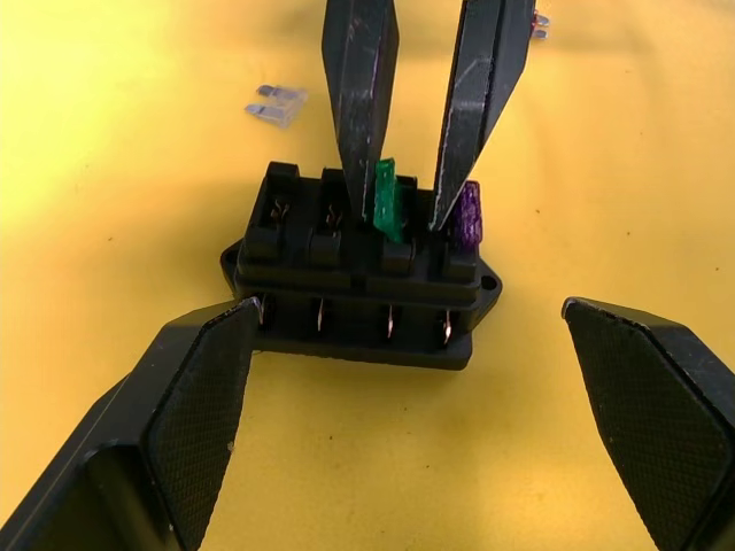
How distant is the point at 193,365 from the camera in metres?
0.068

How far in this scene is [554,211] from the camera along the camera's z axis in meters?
0.157

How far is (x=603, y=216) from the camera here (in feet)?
0.514

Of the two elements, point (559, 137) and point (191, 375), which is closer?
point (191, 375)

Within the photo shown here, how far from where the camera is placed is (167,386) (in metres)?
0.063

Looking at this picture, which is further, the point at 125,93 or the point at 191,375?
the point at 125,93

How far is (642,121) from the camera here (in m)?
0.179

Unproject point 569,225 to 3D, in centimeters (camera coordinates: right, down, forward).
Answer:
(7.0, -1.7, 15.4)

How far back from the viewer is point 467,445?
4.72 inches

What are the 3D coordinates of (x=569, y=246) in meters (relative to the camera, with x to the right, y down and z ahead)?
(0.068, -0.010, 0.150)

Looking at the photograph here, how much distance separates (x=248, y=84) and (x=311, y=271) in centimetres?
11.0

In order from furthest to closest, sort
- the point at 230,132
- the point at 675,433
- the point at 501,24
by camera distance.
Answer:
the point at 230,132
the point at 501,24
the point at 675,433

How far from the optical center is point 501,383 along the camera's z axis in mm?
127

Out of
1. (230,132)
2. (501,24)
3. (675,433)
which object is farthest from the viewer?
(230,132)

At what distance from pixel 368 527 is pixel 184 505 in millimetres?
60

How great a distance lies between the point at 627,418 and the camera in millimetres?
78

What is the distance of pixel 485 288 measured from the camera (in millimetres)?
140

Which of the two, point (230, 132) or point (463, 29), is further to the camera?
point (230, 132)

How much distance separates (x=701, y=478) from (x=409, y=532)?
0.070 metres

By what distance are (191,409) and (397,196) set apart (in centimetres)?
7.2

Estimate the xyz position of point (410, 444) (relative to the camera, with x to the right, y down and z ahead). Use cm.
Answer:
(1.2, 4.5, 12.0)

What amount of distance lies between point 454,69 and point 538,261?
0.234 ft
